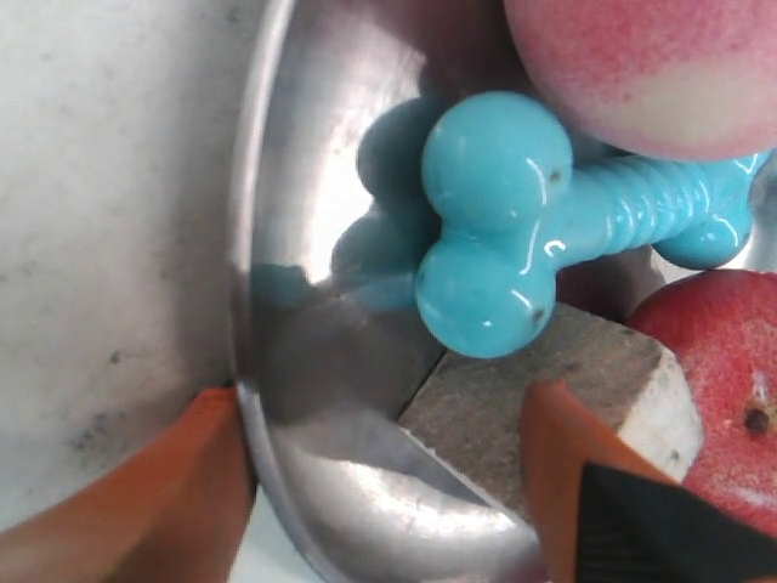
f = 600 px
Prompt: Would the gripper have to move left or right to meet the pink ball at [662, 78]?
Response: Going by the photo, right.

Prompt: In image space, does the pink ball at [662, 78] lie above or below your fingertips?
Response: The pink ball at [662, 78] appears above the fingertips in the image.

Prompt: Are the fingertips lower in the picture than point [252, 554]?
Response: No.

